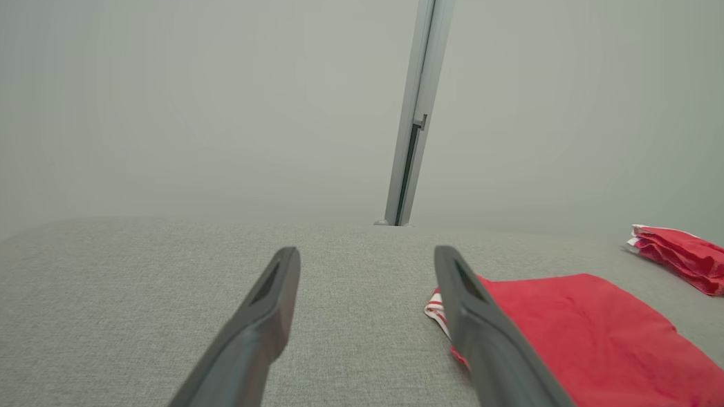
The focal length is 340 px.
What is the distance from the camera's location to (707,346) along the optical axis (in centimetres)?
30.2

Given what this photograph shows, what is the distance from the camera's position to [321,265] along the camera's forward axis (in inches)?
14.46

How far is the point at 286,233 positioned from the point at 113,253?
7.43 inches

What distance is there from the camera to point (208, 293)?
0.306m

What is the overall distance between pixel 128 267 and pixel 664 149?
1095mm

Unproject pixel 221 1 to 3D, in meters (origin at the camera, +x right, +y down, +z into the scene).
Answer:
(-0.258, -0.370, 0.650)

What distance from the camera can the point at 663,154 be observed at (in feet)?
2.627

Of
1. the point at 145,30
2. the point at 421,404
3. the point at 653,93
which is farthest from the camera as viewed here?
the point at 653,93

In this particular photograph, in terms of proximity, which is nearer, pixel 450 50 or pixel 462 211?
pixel 450 50

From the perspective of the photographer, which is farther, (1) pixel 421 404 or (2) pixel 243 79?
(2) pixel 243 79

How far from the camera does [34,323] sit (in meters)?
0.255

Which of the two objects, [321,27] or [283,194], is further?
[283,194]

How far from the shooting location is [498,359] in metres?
0.064

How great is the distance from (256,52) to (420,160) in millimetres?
403

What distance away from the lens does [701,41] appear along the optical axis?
0.706 metres

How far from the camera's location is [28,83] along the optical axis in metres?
0.670

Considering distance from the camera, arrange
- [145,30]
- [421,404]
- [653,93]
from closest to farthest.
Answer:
[421,404] < [145,30] < [653,93]

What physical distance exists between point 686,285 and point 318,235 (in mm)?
507

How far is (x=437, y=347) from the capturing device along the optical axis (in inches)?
10.47

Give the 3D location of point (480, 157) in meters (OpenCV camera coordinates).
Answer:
(0.274, -0.107, 0.787)

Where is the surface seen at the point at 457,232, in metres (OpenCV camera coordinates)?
(0.145, 0.045, 0.510)

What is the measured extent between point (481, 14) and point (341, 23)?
10.76 inches

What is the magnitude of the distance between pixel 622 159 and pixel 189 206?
3.414ft
